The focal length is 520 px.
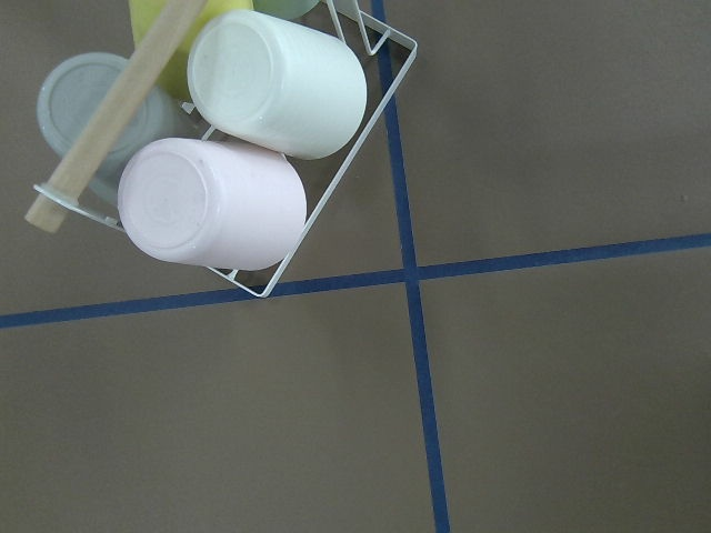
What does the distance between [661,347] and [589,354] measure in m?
0.051

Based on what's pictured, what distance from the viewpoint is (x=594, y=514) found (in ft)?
1.180

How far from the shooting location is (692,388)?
36.5 cm

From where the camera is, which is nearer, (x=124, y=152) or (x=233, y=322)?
(x=124, y=152)

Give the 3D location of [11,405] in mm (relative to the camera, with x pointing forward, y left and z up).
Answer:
(391, 262, -104)

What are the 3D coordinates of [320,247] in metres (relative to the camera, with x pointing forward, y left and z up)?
(0.390, 0.027, 0.017)

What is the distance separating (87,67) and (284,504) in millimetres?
305

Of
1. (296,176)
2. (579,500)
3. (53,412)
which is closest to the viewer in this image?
(296,176)

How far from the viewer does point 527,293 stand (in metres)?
0.378

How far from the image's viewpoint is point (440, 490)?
36.7cm

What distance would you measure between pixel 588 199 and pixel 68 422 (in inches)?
16.64

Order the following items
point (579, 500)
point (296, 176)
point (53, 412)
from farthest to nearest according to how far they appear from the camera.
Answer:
point (53, 412)
point (579, 500)
point (296, 176)

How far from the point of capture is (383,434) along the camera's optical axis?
14.70 inches

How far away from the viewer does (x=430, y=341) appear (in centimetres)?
37.9

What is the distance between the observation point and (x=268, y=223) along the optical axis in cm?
26.9

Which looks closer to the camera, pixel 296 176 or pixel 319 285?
pixel 296 176

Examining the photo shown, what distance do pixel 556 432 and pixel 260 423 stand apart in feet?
0.697

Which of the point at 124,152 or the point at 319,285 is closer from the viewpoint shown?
the point at 124,152

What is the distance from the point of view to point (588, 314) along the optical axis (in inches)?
14.73

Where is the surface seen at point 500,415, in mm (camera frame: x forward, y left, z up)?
(370, -103, -105)

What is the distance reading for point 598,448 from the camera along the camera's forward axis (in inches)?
14.33

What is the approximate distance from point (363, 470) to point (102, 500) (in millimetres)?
194

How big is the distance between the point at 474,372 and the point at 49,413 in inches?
12.58
